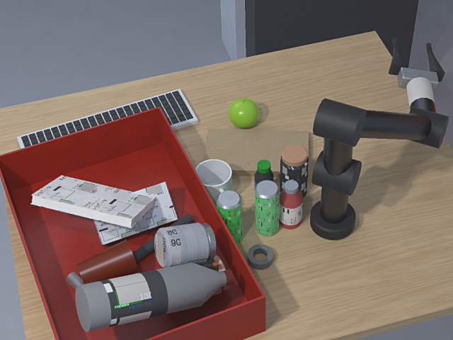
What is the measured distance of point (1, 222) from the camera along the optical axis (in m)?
3.256

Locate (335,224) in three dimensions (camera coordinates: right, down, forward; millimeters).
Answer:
(239, 119, 1951)

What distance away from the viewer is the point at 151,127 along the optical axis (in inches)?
84.04

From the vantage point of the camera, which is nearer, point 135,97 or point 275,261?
point 275,261

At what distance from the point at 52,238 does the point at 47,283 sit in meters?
0.125

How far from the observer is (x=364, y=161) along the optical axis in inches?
83.69

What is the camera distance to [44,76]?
3815 millimetres

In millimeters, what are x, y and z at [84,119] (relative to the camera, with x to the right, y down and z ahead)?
(-357, -127, 2233)

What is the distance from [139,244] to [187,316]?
22.3cm

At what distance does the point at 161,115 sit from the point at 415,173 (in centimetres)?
61.6

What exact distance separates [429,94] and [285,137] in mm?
357

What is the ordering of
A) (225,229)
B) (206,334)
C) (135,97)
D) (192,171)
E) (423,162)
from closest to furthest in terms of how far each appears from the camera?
(206,334) < (225,229) < (192,171) < (423,162) < (135,97)

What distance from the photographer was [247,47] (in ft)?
10.645

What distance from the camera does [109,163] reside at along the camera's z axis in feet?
7.035

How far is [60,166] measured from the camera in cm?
210.1

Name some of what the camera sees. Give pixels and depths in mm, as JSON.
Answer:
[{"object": "cup", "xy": [108, 264], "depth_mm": 1836}]

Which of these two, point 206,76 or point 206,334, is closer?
point 206,334

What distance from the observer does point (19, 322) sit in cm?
295.5
